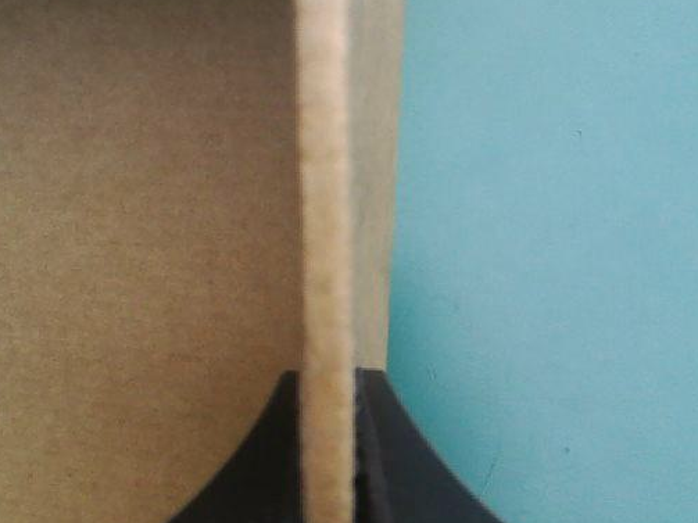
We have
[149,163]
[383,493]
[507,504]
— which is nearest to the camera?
[383,493]

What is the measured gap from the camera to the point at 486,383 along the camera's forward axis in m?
0.368

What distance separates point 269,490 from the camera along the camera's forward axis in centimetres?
8.1

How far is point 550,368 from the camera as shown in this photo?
365 mm

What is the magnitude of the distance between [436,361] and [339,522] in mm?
294

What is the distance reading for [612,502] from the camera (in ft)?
1.145

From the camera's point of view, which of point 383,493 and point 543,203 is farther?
point 543,203

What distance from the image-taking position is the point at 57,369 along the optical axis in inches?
8.06

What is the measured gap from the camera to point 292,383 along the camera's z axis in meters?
0.111

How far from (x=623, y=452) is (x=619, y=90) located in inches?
7.65

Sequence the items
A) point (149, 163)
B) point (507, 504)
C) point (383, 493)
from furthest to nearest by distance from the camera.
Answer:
point (507, 504) → point (149, 163) → point (383, 493)

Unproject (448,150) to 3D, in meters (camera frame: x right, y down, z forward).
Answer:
(0.057, -0.064, 0.395)

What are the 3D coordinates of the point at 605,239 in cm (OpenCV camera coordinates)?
(13.7, -1.2, 37.4)

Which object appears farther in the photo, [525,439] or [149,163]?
[525,439]

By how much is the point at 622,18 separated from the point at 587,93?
0.049 m

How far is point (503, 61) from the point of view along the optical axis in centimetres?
40.0

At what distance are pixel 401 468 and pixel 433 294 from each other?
29.6 cm

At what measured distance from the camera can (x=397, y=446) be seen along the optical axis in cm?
9.3

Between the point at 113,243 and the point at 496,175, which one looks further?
the point at 496,175

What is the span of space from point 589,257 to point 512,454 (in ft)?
0.365

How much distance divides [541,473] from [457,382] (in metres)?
0.060

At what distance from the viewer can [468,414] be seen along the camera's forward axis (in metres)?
0.366

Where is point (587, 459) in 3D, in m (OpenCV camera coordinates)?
(0.119, 0.099, 0.354)
